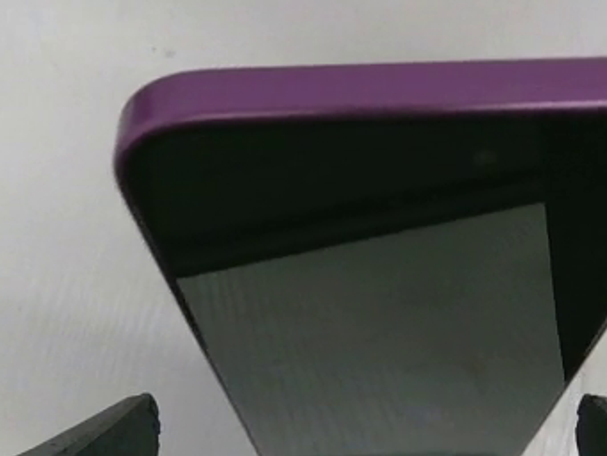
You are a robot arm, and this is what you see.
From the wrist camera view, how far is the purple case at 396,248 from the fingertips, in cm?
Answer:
It's 5.9 centimeters.
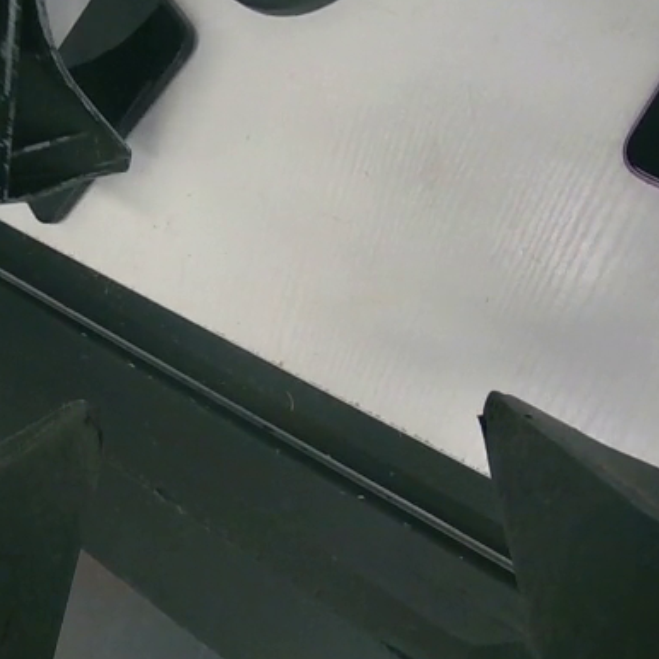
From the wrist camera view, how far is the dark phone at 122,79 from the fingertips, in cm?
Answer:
It's 27.4 centimeters.
